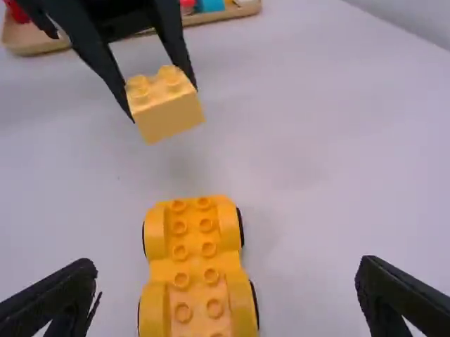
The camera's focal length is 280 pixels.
The yellow block at (163, 100) lies ahead of the gripper tips, along the gripper axis, by 0.059 m.
The in-plane displacement between the gripper axis and the yellow block at (163, 100) amounts to 0.030 m left and 0.047 m up.
